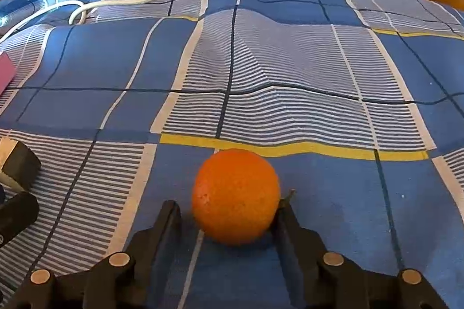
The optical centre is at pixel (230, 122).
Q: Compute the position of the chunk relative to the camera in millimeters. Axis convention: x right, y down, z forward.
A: (-121, 17, 121)
